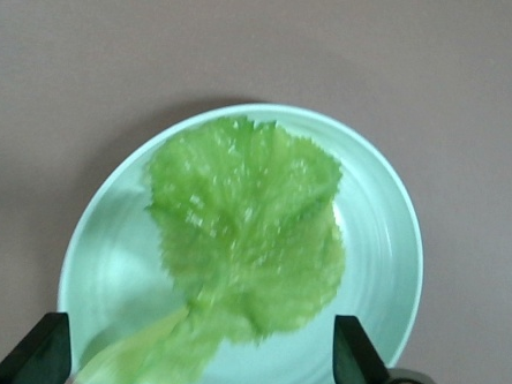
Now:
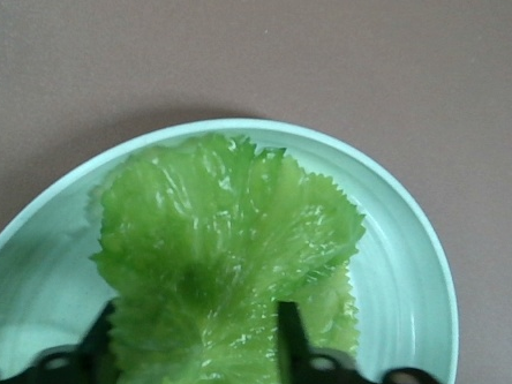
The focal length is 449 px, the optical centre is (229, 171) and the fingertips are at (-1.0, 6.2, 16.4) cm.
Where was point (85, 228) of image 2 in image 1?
[142, 192]
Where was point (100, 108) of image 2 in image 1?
[141, 108]
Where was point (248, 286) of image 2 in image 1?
[259, 222]
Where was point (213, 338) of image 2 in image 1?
[239, 260]
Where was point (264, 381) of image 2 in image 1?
[278, 289]
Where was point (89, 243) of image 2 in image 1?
[146, 202]
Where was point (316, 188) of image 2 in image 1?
[300, 147]
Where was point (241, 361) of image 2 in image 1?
[260, 275]
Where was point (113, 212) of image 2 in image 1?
[158, 178]
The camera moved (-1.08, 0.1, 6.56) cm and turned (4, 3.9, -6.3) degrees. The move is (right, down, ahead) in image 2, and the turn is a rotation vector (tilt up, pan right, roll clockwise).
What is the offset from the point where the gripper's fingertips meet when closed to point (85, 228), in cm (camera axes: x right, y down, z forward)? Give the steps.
In image 1: (142, 192)
Lens distortion: small
Corrected for the turn = (142, 192) rotated by (-4, -3.9, 6.3) degrees = (106, 212)
Disparity in x = 106 - 85 = 21 px
Pixels from centre = 106 - 229 = -123 px
Depth = (focal length × move right - pixels from centre × move ahead) / disparity = (449 × (-1.08) - (-123) × 6.56) / 21 = (-484.92 - (-806.88)) / 21 = 321.96 / 21 = 15.3 cm
Right of the camera = (x - centre x) × depth / focal length = (85 - 229) × 15.3 / 449 = -4.9 cm
Down from the camera = (y - centre y) × depth / focal length = (228 - 171) × 15.3 / 449 = 1.9 cm
Offset = (right, down, depth) - fingertips = (-4.9, 1.9, 15.3) - (-1.0, 6.2, 16.4) = (-3.9, -4.3, -1.1) cm
Would the fingertips close on that exact spot? no
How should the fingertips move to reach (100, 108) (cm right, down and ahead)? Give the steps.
In image 1: (141, 108)
Lens distortion: small
Corrected for the turn = (141, 108) rotated by (-4, -3.9, 6.3) degrees = (116, 128)
Disparity in y = 128 - 108 = 20 px
Pixels from centre = 128 - 171 = -43 px
Depth = (focal length × move down - pixels from centre × move ahead) / disparity = (449 × 0.1 - (-43) × 6.56) / 20 = (44.9 - (-282.08)) / 20 = 326.98 / 20 = 16.3 cm
Right of the camera = (x - centre x) × depth / focal length = (100 - 229) × 16.3 / 449 = -4.7 cm
Down from the camera = (y - centre y) × depth / focal length = (108 - 171) × 16.3 / 449 = -2.3 cm
Offset = (right, down, depth) - fingertips = (-4.7, -2.3, 16.3) - (-1.0, 6.2, 16.4) = (-3.7, -8.5, -0.1) cm
Would the fingertips close on that exact spot? no
